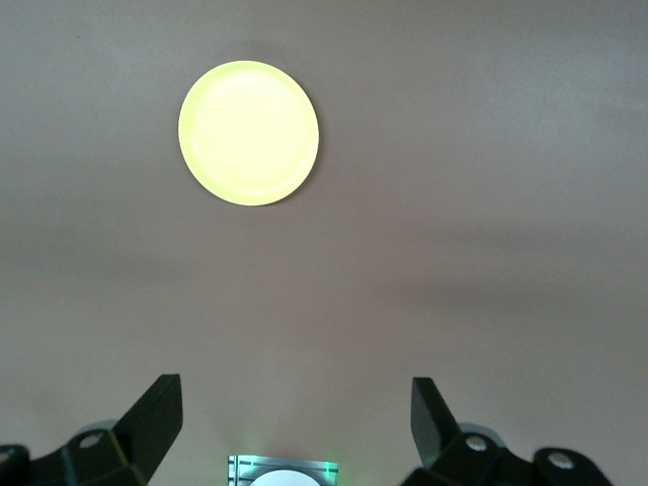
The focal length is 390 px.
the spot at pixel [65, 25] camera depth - 49.6 cm
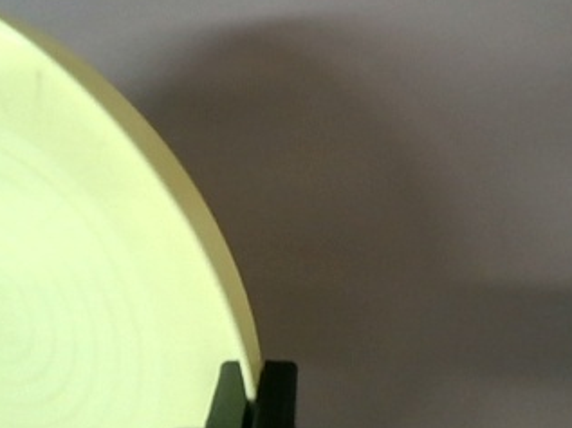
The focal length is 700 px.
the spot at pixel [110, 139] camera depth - 15.5 cm
